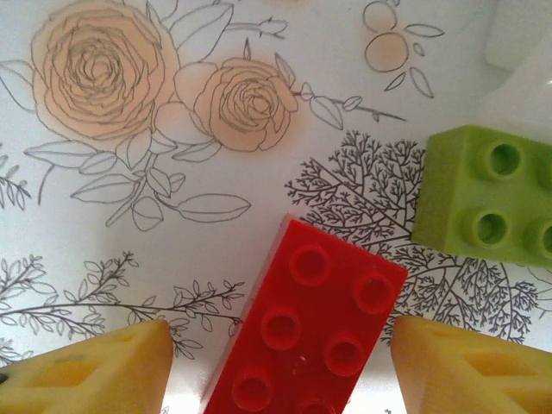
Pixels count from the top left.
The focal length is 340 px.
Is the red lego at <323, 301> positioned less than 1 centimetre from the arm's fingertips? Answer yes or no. no
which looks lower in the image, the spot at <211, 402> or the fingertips the spot at <211, 402>
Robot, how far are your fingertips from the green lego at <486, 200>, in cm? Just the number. 6.2
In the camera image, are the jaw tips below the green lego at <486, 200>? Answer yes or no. yes
